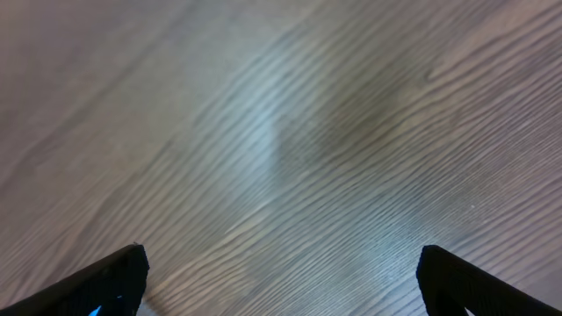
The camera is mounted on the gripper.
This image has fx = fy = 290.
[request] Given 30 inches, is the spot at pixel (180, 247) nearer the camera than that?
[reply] yes
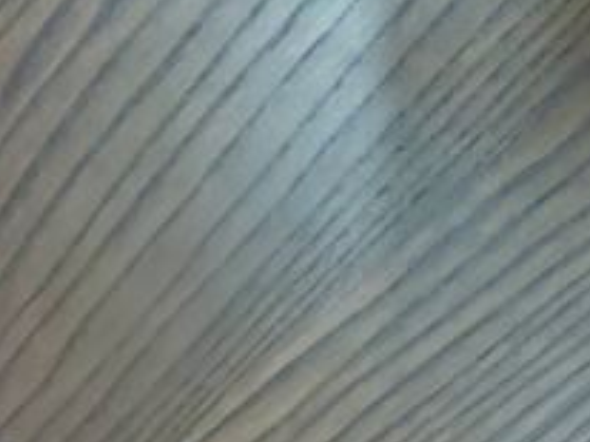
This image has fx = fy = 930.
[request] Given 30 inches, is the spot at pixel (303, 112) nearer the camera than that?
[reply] yes
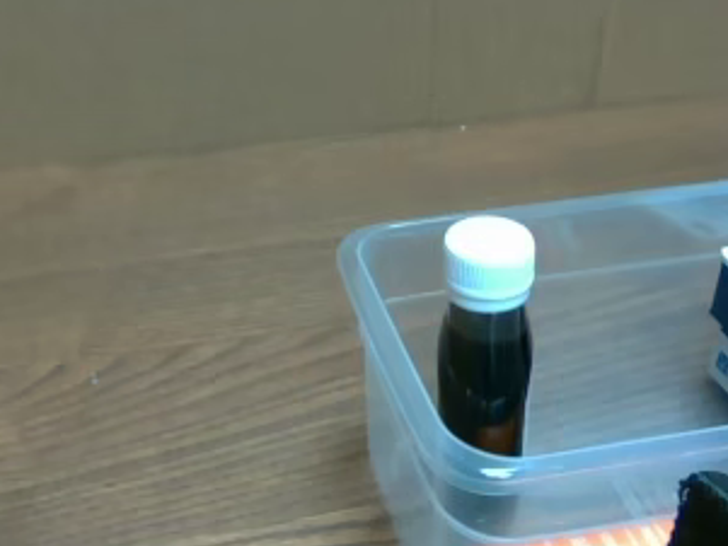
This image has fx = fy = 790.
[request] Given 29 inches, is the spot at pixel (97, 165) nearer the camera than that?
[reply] yes
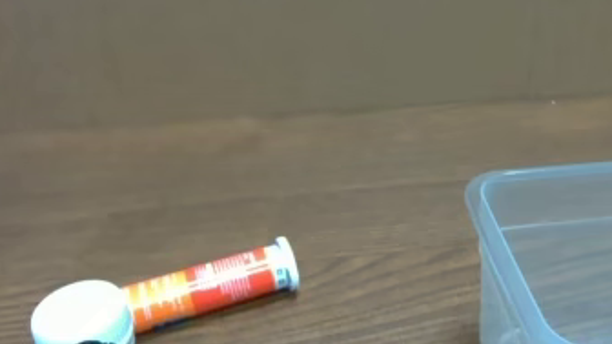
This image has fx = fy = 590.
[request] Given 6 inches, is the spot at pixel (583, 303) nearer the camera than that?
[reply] no
